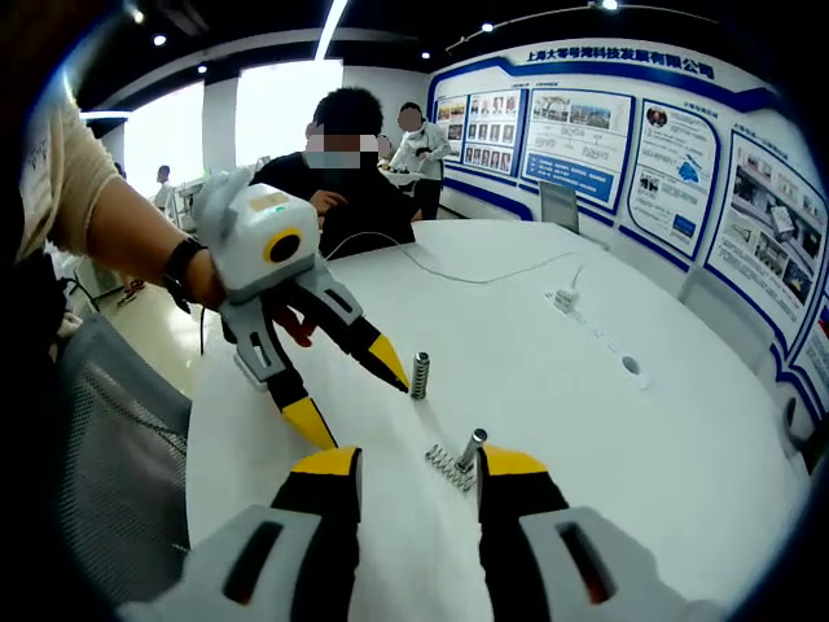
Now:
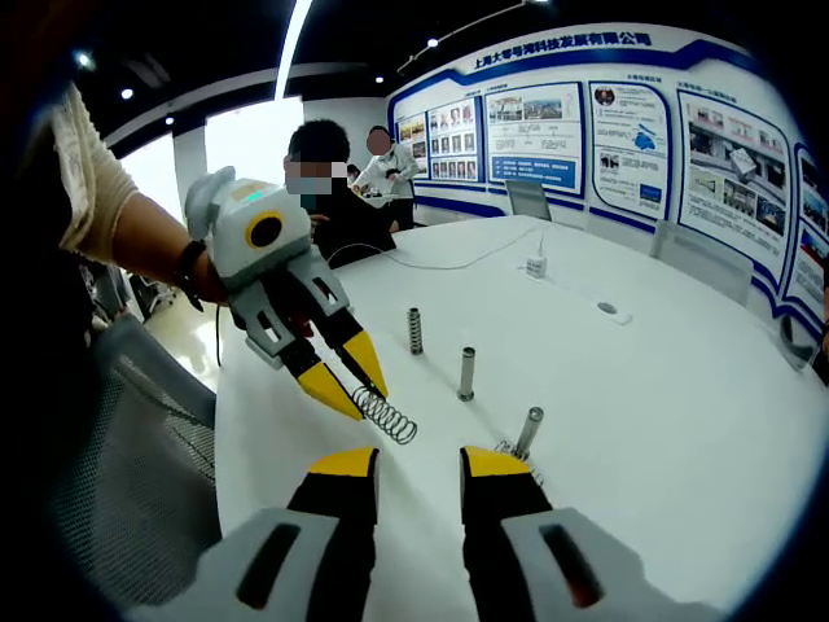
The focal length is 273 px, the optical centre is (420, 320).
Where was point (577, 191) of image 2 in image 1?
[609, 205]
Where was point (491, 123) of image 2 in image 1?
[534, 119]
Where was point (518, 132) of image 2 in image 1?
[561, 134]
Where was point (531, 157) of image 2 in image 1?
[569, 161]
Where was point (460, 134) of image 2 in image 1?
[500, 123]
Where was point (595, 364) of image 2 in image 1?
[608, 441]
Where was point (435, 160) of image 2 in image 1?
[470, 145]
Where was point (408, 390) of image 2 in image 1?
[403, 448]
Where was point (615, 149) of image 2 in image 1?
[657, 173]
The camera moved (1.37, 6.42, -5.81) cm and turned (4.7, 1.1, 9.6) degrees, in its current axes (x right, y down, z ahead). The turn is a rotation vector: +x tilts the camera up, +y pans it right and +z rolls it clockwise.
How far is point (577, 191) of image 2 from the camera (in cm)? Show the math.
In image 1: (609, 205)
Lens distortion: too large to triangulate
Depth ≈ 181.1 cm
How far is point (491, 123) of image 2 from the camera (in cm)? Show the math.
In image 1: (534, 119)
Lens distortion: too large to triangulate
Depth ≈ 223.7 cm
